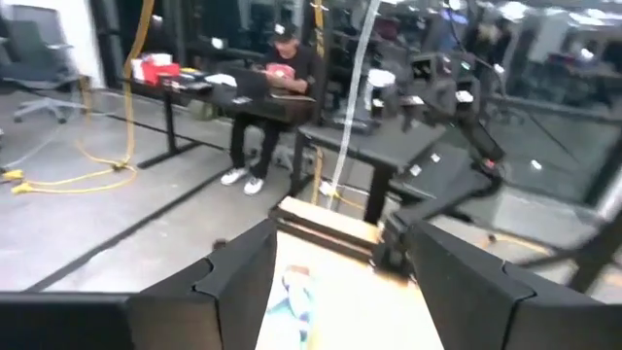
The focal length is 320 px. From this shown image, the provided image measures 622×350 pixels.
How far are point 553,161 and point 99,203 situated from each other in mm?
4151

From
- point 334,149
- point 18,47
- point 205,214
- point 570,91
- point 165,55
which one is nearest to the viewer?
point 334,149

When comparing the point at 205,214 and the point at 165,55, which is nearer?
the point at 205,214

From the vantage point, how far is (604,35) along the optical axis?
2755mm

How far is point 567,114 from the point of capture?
3.052 m

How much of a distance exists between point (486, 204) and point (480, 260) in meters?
1.147

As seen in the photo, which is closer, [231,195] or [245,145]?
[231,195]

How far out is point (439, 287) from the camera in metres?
0.085

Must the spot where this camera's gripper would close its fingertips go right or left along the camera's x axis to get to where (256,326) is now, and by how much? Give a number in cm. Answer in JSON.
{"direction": "left", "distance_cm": 2.5}

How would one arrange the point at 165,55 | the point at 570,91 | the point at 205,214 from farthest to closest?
the point at 570,91
the point at 165,55
the point at 205,214

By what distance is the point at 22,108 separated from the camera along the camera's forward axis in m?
3.497

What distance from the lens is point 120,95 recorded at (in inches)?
179.01

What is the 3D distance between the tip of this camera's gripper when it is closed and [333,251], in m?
0.784

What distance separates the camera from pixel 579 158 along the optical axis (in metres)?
3.099

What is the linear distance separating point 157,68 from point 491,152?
8.106ft

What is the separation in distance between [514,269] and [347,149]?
1.136 meters

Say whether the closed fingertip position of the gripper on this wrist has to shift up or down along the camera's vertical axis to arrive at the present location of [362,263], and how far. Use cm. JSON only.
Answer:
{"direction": "down", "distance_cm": 21.1}

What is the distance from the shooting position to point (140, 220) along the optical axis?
216.1 centimetres

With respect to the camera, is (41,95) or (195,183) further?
(41,95)

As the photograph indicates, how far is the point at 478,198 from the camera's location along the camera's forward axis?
0.808 metres

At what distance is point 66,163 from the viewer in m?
2.720

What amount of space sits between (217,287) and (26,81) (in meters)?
4.952

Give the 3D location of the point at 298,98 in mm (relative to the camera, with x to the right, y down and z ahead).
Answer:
(-115, -616, 2434)

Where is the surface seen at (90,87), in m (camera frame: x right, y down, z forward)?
(-3.104, -1.272, 4.336)

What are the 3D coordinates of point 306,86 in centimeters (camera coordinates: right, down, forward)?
(-6.1, -79.2, 270.2)

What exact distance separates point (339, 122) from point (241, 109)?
107.5cm

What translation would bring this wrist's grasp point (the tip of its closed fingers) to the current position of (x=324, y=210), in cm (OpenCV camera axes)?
(2.4, 8.6, 92.3)
